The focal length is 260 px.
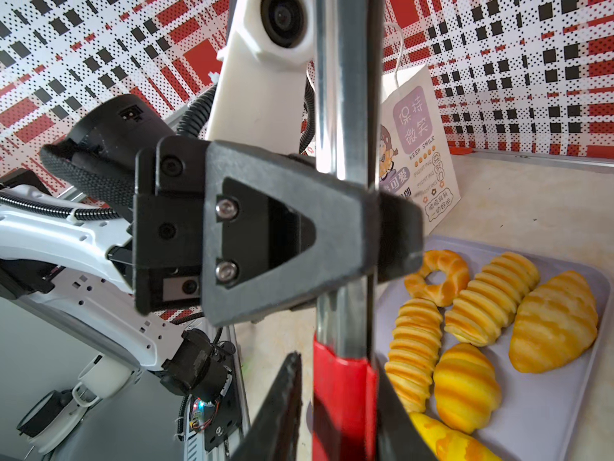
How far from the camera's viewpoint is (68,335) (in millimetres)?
720

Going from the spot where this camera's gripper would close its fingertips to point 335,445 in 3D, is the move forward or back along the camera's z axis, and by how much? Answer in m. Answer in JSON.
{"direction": "back", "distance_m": 0.030}

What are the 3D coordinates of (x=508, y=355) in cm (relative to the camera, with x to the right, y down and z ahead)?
(24.0, 13.8, 28.8)

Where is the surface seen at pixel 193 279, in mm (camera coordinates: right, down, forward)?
(-48, 20, 117)

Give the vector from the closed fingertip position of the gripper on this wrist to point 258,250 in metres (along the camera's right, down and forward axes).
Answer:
(-0.026, -0.042, 0.005)

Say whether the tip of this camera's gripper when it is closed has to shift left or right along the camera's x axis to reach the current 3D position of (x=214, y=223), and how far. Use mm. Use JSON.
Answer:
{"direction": "left", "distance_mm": 41}

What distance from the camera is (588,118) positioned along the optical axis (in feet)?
1.363

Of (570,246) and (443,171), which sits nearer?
(570,246)

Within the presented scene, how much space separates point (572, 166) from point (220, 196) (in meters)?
0.622

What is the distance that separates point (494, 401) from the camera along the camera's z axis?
266mm

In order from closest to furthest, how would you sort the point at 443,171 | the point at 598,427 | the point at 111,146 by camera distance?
1. the point at 111,146
2. the point at 598,427
3. the point at 443,171

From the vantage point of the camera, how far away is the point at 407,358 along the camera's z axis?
331mm

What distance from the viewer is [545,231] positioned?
1.239 ft

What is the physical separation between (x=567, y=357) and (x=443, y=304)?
0.470 ft

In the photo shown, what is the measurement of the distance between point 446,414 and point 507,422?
0.202 ft

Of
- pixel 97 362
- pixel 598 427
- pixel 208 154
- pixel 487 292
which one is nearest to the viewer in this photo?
pixel 208 154

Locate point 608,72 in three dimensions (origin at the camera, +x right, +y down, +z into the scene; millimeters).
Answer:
(473, -232, 358)

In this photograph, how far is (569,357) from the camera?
0.257 metres

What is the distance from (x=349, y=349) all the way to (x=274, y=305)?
0.081 ft

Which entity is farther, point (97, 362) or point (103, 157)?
point (97, 362)

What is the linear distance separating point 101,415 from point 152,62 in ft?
2.727

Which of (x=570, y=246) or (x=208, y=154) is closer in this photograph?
(x=208, y=154)

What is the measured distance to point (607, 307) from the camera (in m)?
0.272

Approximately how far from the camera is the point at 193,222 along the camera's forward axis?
0.357 feet

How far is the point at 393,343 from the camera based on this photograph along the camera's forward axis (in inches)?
14.14

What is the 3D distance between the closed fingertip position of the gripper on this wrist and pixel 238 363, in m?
0.545

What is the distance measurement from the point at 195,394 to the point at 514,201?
681 mm
